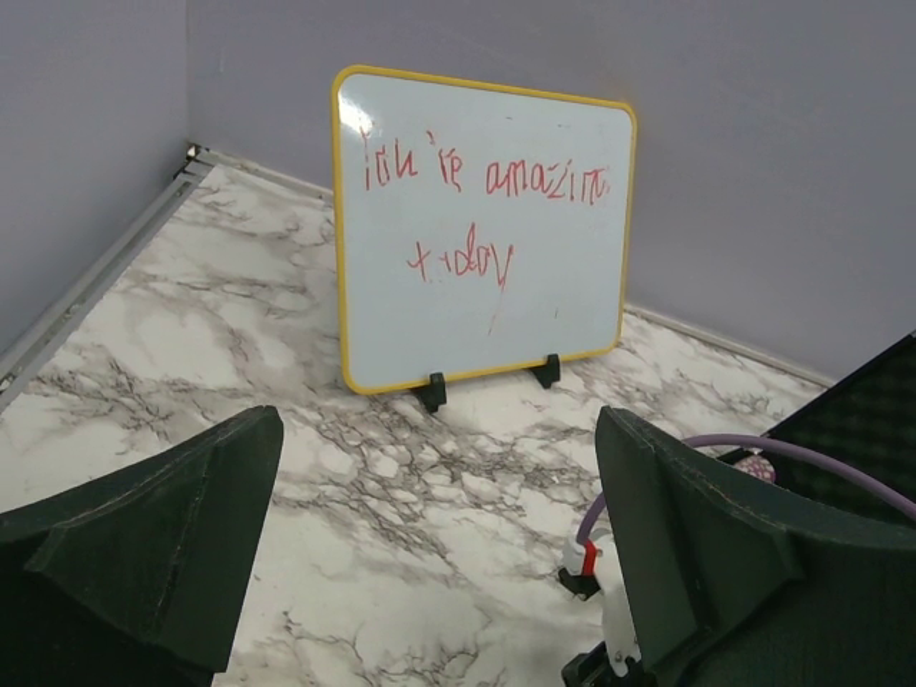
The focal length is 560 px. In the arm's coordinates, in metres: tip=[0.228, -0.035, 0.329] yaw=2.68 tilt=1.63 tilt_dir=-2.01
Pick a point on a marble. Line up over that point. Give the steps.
Marble: pixel (418, 528)
Going straight down, the gripper lands: below the picture
Offset right in the picture ≈ 0.084 m
Offset up in the picture ≈ 0.128 m
Picture right, in the arm's axes = (cos(yaw), sin(yaw)) = (cos(2.68), sin(2.68)) = (-0.895, 0.445)
Picture up, in the arm's axes = (-sin(yaw), cos(yaw)) = (-0.445, -0.895)
Move = offset right × picture right + offset up × picture up = 0.084 × (-0.895, 0.445) + 0.128 × (-0.445, -0.895) = (-0.132, -0.077) m
Goal = tip + move = (0.228, -0.035) + (-0.132, -0.077) = (0.096, -0.112) m
Distance to move = √((-0.132)² + (-0.077)²) = 0.153 m
Lined up before moving (within 0.02 m)? 0.153 ≥ 0.02, so no
